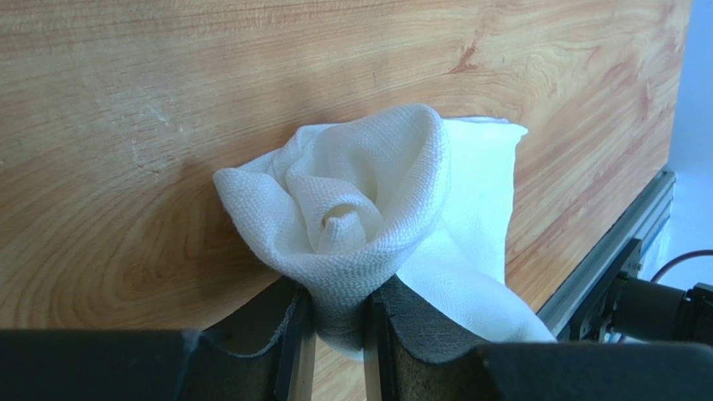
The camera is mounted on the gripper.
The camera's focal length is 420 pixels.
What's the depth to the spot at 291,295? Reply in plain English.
The depth is 3.8 inches.
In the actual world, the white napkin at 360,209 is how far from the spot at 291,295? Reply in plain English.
Just about 1.2 inches.
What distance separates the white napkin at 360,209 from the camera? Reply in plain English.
That's 4.4 inches.
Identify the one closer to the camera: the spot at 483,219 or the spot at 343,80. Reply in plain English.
It looks like the spot at 343,80 is nearer.
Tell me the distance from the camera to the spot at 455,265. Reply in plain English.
7.7 inches.
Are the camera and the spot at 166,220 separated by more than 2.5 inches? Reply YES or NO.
YES
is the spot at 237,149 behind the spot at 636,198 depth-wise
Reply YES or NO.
NO
